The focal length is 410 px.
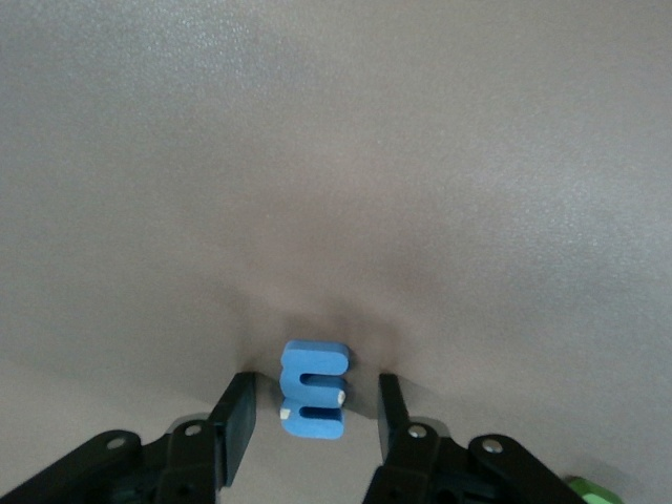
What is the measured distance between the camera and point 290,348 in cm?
14.5

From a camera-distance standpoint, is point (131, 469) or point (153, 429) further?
point (153, 429)

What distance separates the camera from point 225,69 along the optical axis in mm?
127

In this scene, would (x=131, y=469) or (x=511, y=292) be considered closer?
(x=131, y=469)

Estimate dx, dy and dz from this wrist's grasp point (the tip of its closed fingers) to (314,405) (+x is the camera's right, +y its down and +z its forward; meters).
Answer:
(0.001, -0.008, -0.016)

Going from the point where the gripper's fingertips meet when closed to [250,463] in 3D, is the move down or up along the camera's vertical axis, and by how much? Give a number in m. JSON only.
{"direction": "down", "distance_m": 0.022}

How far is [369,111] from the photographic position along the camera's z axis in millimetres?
129

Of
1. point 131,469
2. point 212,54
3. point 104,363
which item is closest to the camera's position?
point 131,469

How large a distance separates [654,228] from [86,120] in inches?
7.57

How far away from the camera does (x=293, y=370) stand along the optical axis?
0.145 m

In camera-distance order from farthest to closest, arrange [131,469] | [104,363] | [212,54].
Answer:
1. [104,363]
2. [212,54]
3. [131,469]

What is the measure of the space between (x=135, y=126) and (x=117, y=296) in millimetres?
61

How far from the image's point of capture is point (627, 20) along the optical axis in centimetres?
12.0

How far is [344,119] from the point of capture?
13.0cm

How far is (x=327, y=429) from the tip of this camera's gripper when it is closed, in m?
0.016

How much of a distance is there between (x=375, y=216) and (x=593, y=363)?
0.321ft

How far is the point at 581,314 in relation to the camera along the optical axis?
0.144 m

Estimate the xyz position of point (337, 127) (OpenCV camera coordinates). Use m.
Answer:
(-0.001, -0.041, 0.131)

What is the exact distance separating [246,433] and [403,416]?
6.2cm

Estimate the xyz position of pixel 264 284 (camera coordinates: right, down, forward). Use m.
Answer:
(-0.027, 0.010, 0.145)

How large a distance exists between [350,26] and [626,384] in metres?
0.159

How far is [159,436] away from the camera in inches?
6.43

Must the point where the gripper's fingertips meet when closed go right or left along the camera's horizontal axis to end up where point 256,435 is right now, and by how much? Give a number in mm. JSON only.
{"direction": "left", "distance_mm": 23}

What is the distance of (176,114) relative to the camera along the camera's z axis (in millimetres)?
131

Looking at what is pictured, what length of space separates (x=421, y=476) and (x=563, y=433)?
0.321 ft

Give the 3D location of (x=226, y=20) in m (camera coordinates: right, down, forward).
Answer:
(-0.035, -0.072, 0.124)

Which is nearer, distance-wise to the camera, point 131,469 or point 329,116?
point 131,469
